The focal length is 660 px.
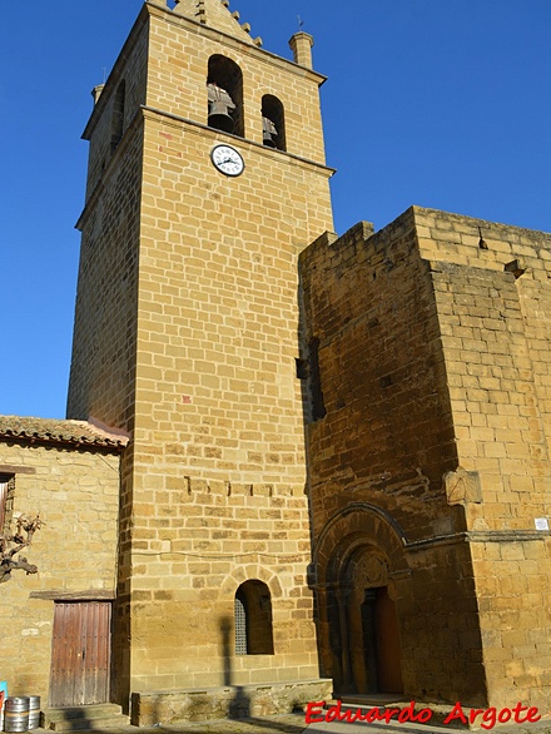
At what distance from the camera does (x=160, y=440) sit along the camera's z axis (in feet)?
31.6

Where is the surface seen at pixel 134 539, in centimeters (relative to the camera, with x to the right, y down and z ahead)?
(-189, 232, 894)

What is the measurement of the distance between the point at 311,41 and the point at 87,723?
14165 millimetres

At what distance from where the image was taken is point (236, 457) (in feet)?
33.6

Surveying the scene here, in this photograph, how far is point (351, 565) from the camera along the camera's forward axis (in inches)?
390

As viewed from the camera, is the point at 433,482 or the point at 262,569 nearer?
the point at 433,482

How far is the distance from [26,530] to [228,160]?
7305mm

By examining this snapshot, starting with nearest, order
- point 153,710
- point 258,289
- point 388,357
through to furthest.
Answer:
1. point 153,710
2. point 388,357
3. point 258,289

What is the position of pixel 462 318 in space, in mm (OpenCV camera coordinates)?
(2474, -637, 8785)

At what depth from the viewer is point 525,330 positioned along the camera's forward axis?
30.9ft

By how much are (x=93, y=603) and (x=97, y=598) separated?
181 mm

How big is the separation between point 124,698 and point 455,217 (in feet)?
26.0

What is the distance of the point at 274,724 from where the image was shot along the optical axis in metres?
7.87

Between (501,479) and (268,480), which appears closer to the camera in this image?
(501,479)

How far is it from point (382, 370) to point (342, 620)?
3.72m

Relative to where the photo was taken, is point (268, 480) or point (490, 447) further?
point (268, 480)

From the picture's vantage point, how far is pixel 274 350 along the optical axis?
11.4 metres

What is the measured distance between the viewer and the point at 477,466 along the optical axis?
26.3ft

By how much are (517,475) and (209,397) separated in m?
4.60

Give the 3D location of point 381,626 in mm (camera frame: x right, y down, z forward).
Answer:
(1502, 3687, 9440)

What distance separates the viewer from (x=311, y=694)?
8.93 m

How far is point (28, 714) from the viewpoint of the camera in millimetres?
7842

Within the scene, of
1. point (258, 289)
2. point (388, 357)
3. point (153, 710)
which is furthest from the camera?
point (258, 289)
